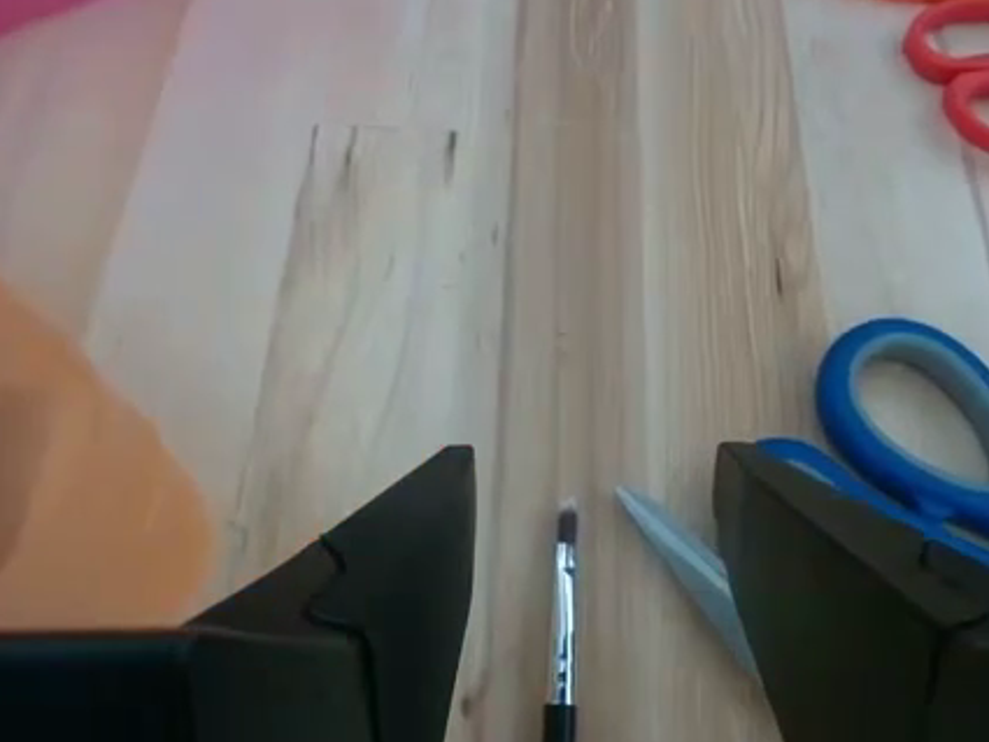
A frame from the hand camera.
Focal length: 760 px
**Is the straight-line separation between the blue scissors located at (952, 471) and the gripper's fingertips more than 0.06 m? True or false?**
True

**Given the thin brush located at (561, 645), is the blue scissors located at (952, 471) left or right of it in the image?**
Right

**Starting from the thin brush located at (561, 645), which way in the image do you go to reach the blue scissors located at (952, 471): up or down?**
Up

